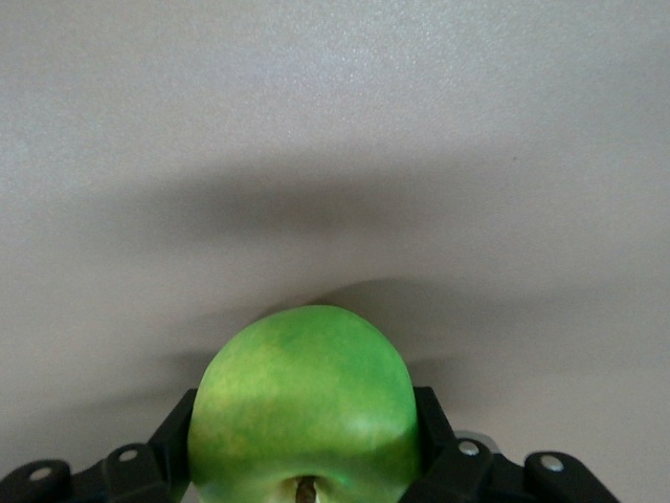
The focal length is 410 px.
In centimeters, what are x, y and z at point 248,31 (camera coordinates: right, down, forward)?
(-3.1, -7.7, 14.0)

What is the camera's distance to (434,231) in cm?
15.9

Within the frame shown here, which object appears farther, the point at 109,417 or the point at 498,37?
the point at 109,417

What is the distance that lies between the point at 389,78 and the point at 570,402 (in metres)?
0.160

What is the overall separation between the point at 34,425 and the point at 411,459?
18.5cm

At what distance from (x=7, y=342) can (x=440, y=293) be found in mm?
192

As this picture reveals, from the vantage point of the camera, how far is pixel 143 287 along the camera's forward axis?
0.170 meters

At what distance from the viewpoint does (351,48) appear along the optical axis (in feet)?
0.460

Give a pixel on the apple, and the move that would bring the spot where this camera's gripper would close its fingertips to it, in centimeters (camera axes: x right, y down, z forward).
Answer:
(304,415), offset (0.1, -1.4, -5.0)

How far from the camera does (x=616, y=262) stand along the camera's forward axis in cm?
16.0

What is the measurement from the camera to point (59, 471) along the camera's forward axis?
0.332ft

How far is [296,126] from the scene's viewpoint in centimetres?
14.9

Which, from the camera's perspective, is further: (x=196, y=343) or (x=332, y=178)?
(x=196, y=343)

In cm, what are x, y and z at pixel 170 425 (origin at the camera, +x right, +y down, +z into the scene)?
(-5.2, 5.3, 12.4)

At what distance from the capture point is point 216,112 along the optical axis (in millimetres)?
148

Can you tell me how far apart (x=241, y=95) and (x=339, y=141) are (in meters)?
0.039

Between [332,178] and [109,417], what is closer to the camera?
[332,178]

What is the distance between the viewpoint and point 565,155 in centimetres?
14.8
